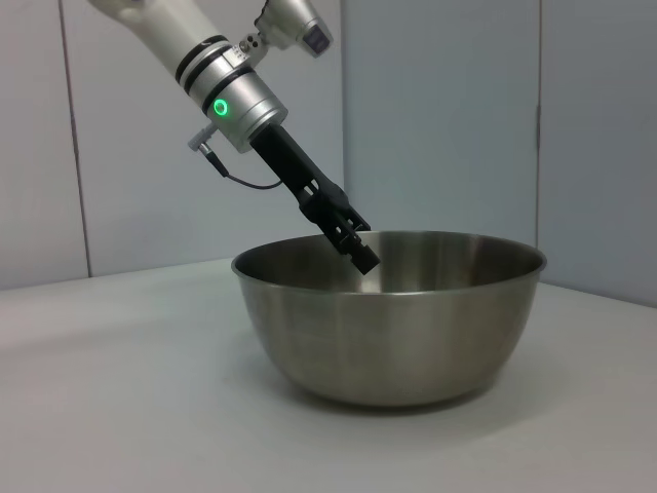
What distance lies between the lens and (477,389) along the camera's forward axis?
0.427 m

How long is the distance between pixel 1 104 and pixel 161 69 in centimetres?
19.4

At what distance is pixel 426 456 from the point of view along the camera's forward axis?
342mm

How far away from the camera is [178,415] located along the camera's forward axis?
0.403 m

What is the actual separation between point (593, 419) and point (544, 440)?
0.044m

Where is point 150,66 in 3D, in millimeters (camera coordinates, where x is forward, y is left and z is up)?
(805, 238, 234)

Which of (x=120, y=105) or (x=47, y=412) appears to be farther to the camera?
(x=120, y=105)

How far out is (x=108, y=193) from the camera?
809 millimetres

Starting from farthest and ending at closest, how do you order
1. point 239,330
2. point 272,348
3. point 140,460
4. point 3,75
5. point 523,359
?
1. point 3,75
2. point 239,330
3. point 523,359
4. point 272,348
5. point 140,460

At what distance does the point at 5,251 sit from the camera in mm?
762

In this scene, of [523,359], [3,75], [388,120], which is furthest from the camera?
[388,120]

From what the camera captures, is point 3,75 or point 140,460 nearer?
point 140,460

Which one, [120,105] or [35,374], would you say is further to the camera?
[120,105]

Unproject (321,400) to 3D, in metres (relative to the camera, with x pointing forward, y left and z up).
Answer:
(0.419, 0.009, -0.102)

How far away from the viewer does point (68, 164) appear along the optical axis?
77.8 cm

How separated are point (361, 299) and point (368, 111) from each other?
62.2 cm

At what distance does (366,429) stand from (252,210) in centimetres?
58.8

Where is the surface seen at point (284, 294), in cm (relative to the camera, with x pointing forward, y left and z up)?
(36.8, 3.0, -2.7)

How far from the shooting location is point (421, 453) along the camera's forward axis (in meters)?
0.346

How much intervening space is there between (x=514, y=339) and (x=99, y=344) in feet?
1.169

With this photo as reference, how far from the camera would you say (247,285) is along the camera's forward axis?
15.67 inches

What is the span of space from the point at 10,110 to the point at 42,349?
0.339 m

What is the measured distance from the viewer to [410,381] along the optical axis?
1.211ft
